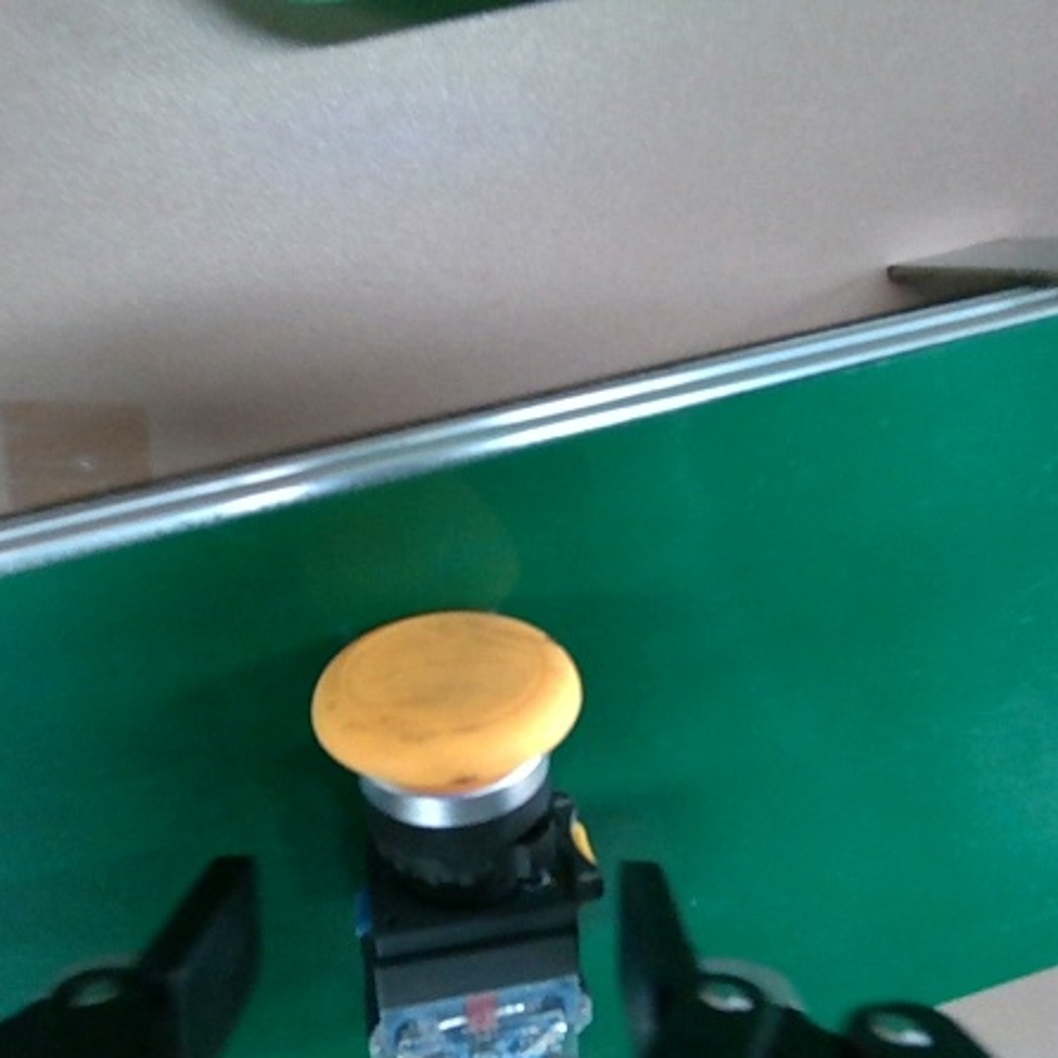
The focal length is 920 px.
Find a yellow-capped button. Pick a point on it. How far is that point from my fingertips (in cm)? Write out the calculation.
Where the fingertips would meet: at (443, 907), depth ≈ 16.4 cm
Yellow-capped button: at (442, 700), depth ≈ 13.5 cm
Forward = object depth - fingertip depth = 13.5 - 16.4 = -2.9 cm
Right of the fingertips ≈ 0.2 cm
Down from the fingertips ≈ -4.1 cm
Straight-line distance = sqrt(forward^2 + right^2 + down^2) = sqrt((-2.9)^2 + 0.2^2 + (-4.1)^2) = 5.0 cm
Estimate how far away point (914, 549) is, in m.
0.161
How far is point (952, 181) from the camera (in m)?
0.211
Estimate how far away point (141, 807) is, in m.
0.148
